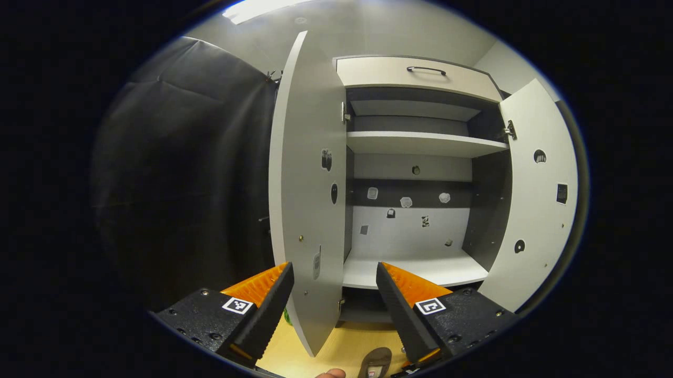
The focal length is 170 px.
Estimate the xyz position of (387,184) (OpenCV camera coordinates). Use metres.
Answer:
(0.184, -0.028, 0.581)

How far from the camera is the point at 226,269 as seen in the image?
564 millimetres

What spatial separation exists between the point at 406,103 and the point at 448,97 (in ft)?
0.53

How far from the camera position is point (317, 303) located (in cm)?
22.2

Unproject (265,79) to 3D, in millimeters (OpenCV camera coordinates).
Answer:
(-504, -906, 864)

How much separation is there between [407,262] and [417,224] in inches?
6.46

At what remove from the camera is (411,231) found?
0.57 m

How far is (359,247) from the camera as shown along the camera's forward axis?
2.093 feet

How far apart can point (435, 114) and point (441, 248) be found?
614mm

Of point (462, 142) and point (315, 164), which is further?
point (462, 142)

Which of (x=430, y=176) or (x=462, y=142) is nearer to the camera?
(x=462, y=142)

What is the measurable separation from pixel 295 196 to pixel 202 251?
2.066 ft

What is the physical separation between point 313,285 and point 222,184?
0.67 metres

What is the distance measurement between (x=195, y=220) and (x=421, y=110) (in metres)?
0.99

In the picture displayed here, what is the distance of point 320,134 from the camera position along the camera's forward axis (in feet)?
0.77

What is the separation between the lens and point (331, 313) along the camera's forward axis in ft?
1.02

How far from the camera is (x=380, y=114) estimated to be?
0.62 meters

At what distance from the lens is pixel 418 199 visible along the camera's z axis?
0.56 metres

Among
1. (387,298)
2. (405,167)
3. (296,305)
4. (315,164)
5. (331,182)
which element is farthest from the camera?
(405,167)

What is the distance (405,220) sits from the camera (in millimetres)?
575

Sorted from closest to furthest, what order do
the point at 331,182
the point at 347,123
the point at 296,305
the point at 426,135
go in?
the point at 296,305 → the point at 331,182 → the point at 426,135 → the point at 347,123

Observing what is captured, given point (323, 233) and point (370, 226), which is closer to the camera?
point (323, 233)

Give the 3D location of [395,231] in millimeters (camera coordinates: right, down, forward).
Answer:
(223, 172, 591)
